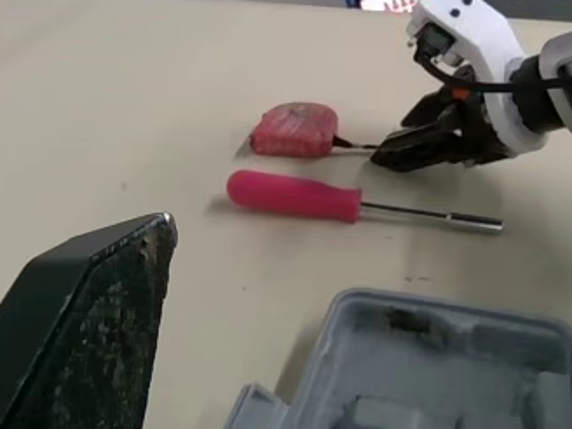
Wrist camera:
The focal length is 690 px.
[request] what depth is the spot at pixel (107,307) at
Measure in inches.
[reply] 3.1
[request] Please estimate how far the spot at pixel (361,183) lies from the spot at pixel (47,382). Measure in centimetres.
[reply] 39.6
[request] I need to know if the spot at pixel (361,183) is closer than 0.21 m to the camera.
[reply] no
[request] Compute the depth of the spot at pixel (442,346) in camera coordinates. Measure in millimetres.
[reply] 319
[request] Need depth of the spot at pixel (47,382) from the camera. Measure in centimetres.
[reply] 6.5
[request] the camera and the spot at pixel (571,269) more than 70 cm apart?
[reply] no
